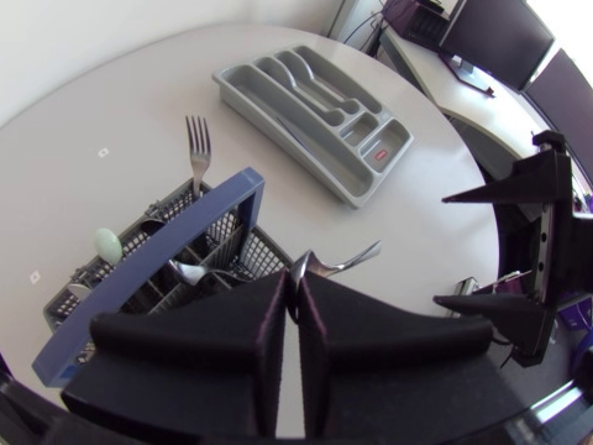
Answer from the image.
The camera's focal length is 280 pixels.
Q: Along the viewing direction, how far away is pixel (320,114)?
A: Approx. 53.5 centimeters
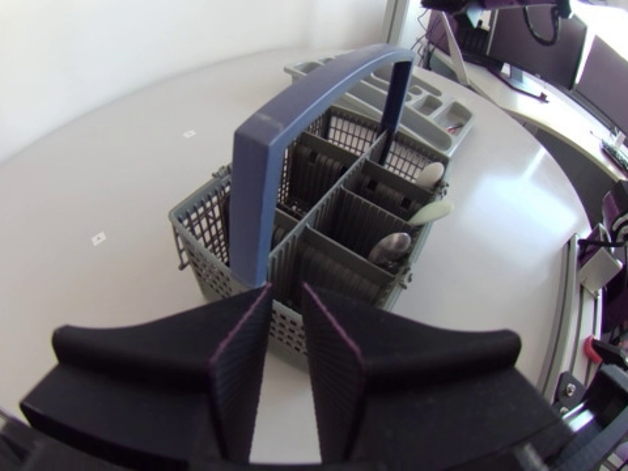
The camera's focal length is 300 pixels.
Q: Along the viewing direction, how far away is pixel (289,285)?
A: Approx. 22.7 centimeters
